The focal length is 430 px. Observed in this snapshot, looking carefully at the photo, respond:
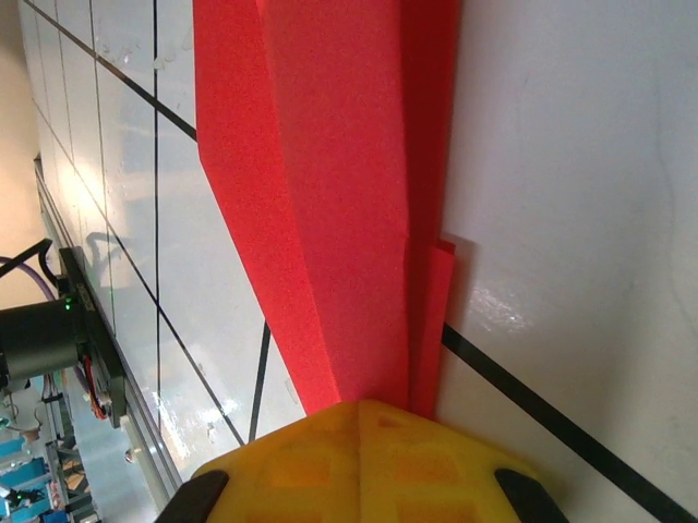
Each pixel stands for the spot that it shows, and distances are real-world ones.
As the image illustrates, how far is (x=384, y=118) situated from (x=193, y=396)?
0.171 m

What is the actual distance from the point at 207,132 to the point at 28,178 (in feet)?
1.970

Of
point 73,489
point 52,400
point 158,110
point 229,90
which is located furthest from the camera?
point 73,489

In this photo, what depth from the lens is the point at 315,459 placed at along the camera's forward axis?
0.068 metres

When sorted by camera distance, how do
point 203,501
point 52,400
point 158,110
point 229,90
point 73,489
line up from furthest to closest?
point 73,489, point 52,400, point 158,110, point 229,90, point 203,501

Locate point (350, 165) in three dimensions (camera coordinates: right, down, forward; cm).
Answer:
(0.0, -1.8, 7.7)

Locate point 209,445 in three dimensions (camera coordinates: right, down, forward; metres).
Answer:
(-0.062, 0.080, 0.191)

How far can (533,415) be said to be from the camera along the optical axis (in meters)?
0.066

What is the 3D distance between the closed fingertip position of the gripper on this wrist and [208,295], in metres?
0.091

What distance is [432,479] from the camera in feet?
0.202

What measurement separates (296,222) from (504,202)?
4.5 cm

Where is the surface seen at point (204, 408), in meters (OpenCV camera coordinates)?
(-0.063, 0.062, 0.188)

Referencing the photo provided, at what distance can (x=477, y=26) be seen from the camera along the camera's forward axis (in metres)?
0.062

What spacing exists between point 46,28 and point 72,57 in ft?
0.300

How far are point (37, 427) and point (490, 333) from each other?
1.425 m

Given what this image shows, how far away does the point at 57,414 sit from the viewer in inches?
45.32

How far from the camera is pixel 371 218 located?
0.251 ft

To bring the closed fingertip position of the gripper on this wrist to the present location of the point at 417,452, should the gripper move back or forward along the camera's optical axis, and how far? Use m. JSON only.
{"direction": "back", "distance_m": 0.023}

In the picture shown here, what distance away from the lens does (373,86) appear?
70mm

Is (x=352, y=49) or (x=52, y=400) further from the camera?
(x=52, y=400)

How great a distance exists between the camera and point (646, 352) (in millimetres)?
52

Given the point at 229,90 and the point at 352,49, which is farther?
the point at 229,90

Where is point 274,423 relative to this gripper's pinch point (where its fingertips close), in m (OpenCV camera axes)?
(-0.026, 0.016, 0.044)

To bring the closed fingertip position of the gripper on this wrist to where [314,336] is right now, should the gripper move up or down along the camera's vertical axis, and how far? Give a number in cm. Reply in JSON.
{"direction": "up", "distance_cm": 1.8}

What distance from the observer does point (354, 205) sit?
78mm

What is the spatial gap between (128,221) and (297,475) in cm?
21.5

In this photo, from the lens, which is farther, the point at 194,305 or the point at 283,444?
the point at 194,305
